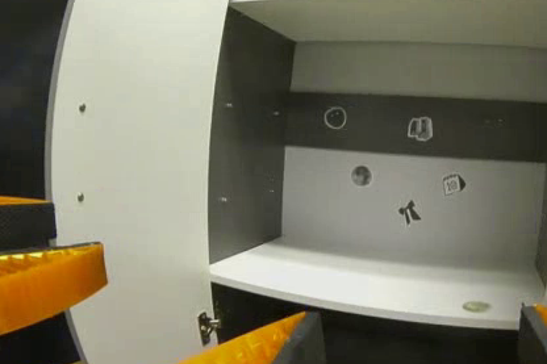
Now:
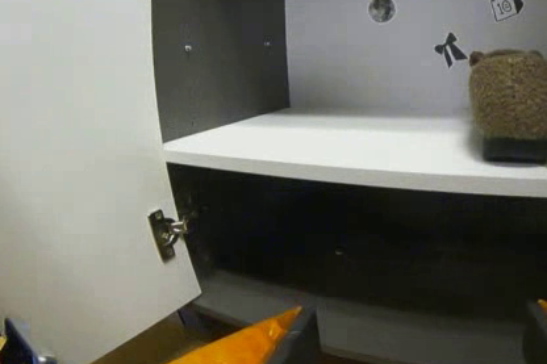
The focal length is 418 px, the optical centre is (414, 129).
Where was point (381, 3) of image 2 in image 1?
[361, 171]
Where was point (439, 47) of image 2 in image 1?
[401, 210]
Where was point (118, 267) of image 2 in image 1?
[173, 348]
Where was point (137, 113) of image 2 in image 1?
[194, 242]
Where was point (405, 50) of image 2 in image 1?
[375, 210]
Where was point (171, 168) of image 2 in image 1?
[213, 286]
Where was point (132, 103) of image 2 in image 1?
[191, 233]
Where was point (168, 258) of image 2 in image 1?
[201, 344]
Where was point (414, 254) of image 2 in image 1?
[369, 351]
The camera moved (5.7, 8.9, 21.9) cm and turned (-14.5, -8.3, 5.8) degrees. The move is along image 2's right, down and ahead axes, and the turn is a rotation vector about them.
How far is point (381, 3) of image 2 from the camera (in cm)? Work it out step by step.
Same point in image 1: (361, 171)
Lens distortion: too large to triangulate
Estimated depth ≈ 55.7 cm
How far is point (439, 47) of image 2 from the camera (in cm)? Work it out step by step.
Same point in image 1: (401, 210)
Lens distortion: too large to triangulate
Estimated depth ≈ 54.9 cm
